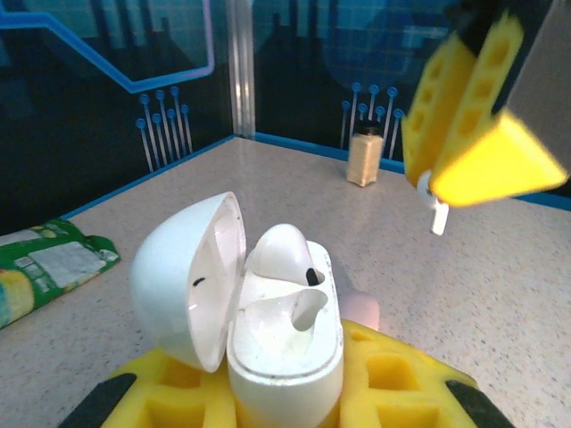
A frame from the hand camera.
[request] camera-to-spot at (426,179) minus camera-to-glossy white clamshell charging case @ (285,348) in centimeters? Digits only.
[reply] 8.9
[request] what depth is the spot at (329,313) at
In centimeters, please. Digits only.
[reply] 6.3
[request] Compared with the spot at (230,125), is the spot at (36,55) farther from the camera?
[reply] no
[request] From this vantage point, how far off is the spot at (161,166) in centimeters? Digits only.
[reply] 68.9
[request] Distance from the glossy white clamshell charging case @ (285,348) to the spot at (426,179) in centimeters? Digits only.
[reply] 11.3
[request] Tell me the distance from the viewpoint to the spot at (162,188). In centimeters, please. Digits only.
[reply] 59.3
[request] What's the camera depth reading for the spot at (239,23) in centimeters? Digits only.
[reply] 73.4
[request] Report the point-to-point distance between the spot at (36,55) and the spot at (239,23). In centimeters, please. Digits only.
[reply] 41.3
